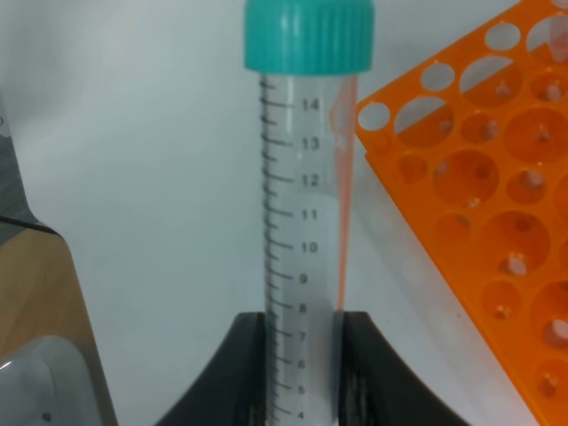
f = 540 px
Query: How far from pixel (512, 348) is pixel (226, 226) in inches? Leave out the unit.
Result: 7.3
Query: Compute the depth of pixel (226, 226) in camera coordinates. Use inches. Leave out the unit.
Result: 13.8
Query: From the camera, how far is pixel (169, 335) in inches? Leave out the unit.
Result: 13.2
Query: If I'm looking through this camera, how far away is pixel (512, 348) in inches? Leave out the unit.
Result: 9.2
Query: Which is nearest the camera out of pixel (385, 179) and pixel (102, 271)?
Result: pixel (385, 179)
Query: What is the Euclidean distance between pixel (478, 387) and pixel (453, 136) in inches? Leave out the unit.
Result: 5.0
